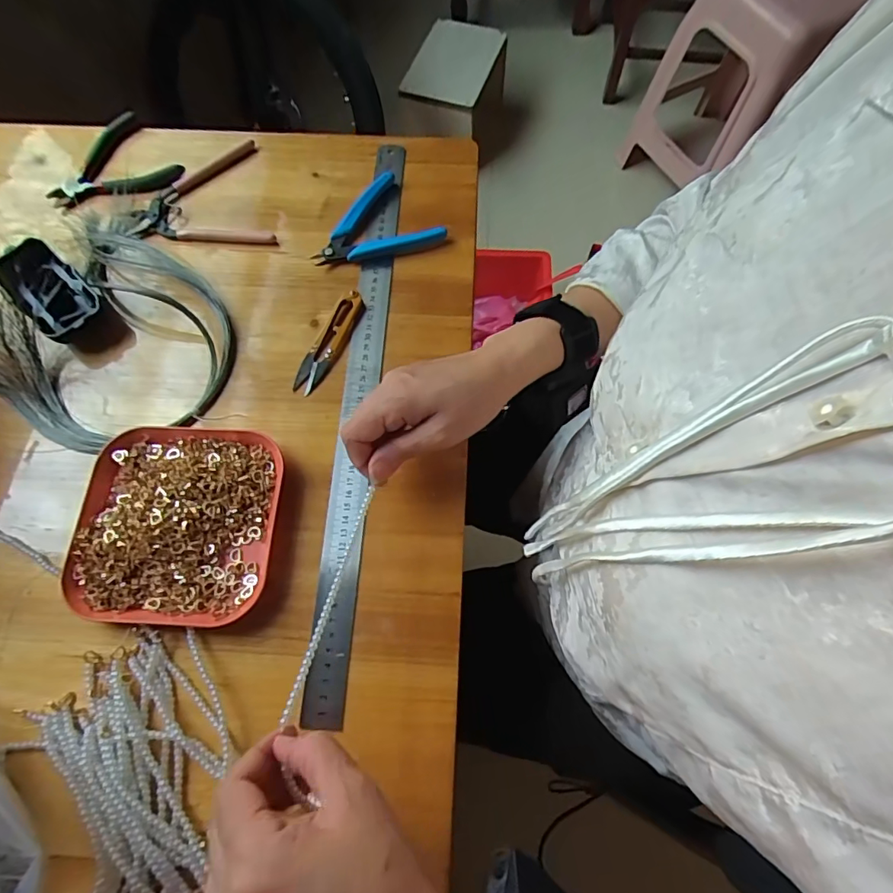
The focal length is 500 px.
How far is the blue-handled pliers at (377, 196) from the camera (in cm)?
46.4
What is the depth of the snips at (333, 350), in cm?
42.9
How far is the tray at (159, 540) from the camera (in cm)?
37.0
